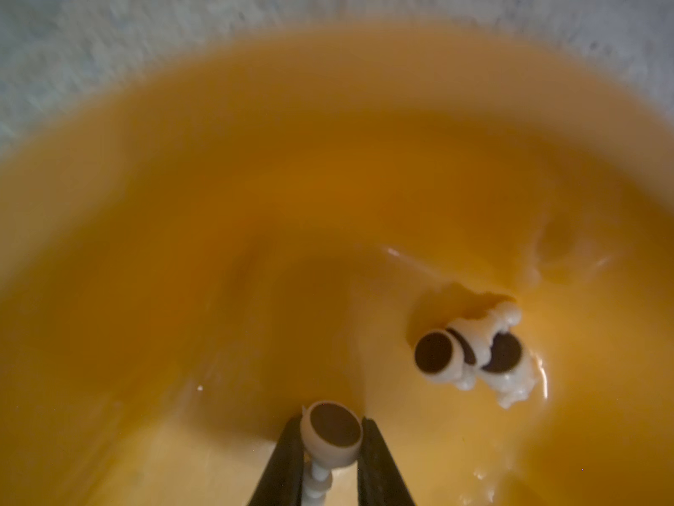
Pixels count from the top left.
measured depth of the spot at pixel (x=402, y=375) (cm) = 9.4
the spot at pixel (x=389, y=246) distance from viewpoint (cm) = 8.6
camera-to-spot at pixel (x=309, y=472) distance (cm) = 8.4
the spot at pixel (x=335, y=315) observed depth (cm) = 8.6
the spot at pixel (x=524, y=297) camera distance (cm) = 9.4
